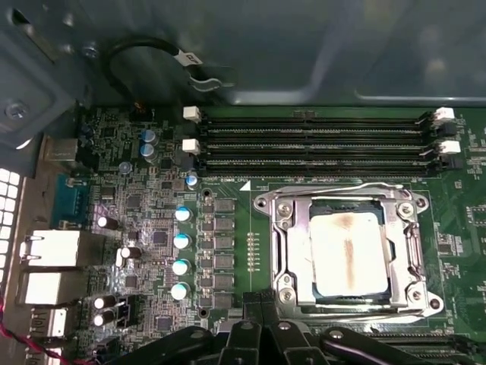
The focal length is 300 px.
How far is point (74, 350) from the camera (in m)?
0.155
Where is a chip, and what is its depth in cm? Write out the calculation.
Pixel: (225, 205)
Edge pixels: (215, 206), (234, 206)
Size in the image = 234 - 215 = 19 px
True size ≈ 1.1 cm
Depth = focal length · true size / size in the image = 300 · 1.1 / 19 = 17.4 cm
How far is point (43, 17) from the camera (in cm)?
11.3
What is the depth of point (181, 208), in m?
0.167
